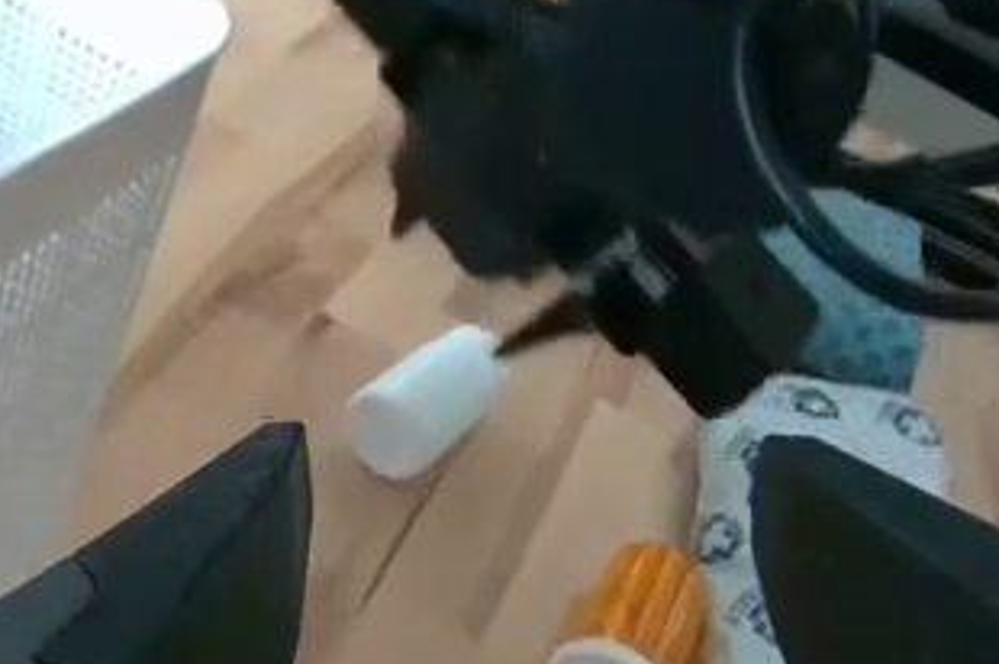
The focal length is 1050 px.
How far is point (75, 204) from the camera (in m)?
0.189
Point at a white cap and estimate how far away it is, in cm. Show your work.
Position in the image: (423, 401)
Opposite edges: (402, 363), (456, 439)
Span in the image = √((456 − 402)² + (439 − 363)²) = 93 px
True span ≈ 3.7 cm
Depth = focal length × true span ÷ span in the image = 1050 × 3.7 ÷ 93 = 41.8 cm
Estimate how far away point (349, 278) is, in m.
0.511
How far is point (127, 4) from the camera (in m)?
0.238
